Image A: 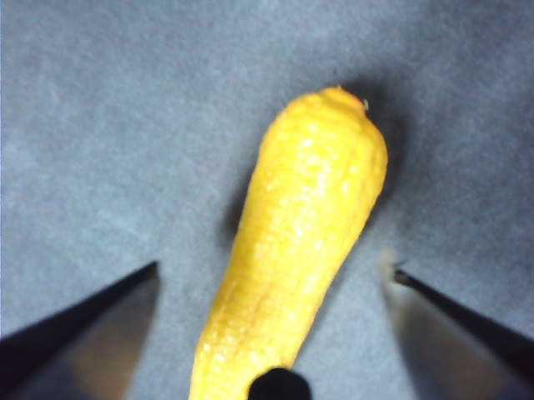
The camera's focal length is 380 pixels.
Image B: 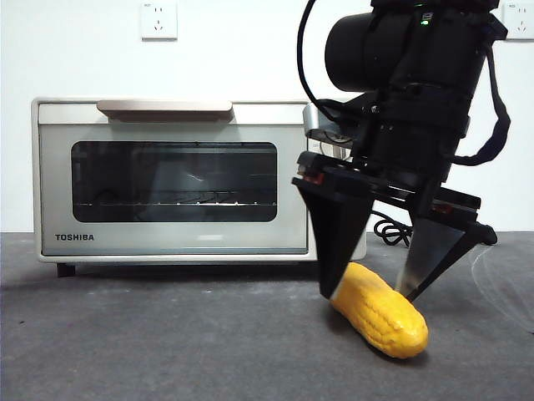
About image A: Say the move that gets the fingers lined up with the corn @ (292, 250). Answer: 0.2in right and 0.7in up in the gripper's frame.
